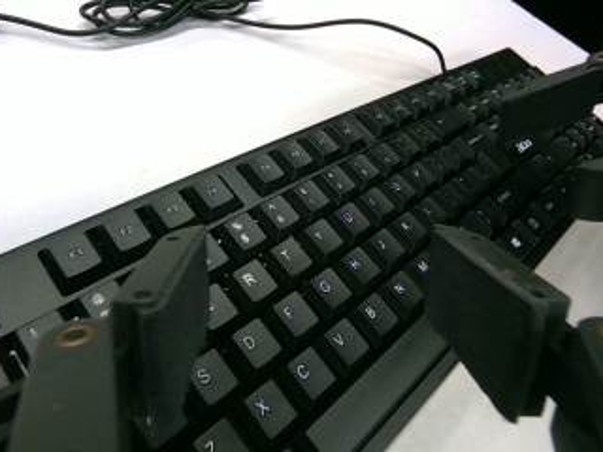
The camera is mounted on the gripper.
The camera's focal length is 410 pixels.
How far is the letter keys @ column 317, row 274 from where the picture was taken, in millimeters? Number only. 170
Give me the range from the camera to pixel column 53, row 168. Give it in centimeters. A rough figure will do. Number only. 18
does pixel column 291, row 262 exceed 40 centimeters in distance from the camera no
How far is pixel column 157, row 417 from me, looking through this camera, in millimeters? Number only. 72
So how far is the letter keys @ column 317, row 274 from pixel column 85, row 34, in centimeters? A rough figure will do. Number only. 19
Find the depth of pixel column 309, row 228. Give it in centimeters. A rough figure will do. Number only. 17
